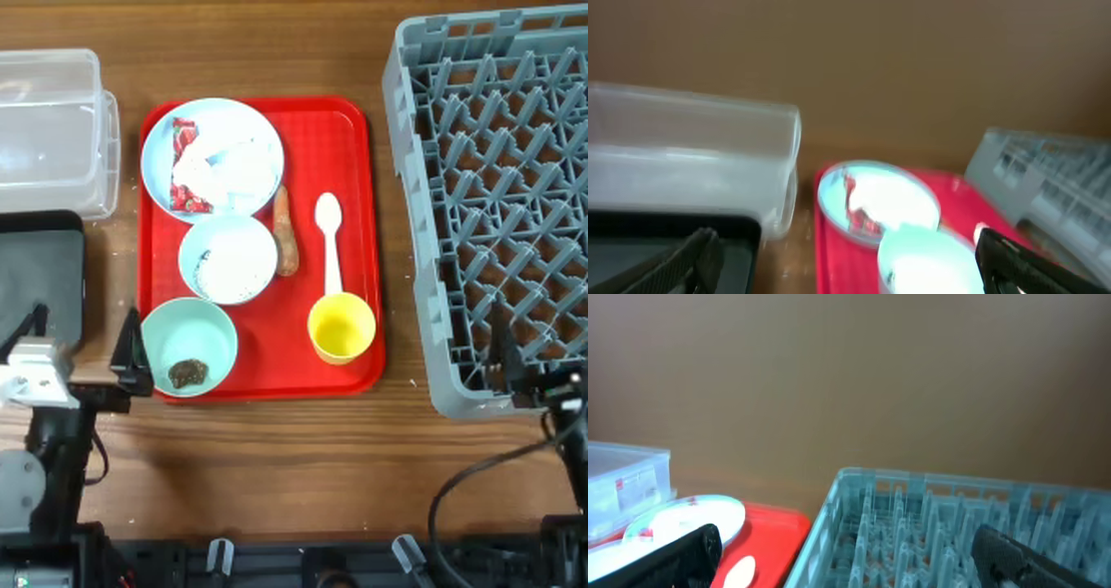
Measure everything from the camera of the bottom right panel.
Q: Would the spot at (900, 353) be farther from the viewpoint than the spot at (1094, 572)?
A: Yep.
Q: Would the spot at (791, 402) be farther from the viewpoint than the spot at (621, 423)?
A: Nope.
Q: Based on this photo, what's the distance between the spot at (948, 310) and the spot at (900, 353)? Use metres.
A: 0.120 m.
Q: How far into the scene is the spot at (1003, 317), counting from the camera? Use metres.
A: 0.508 m.
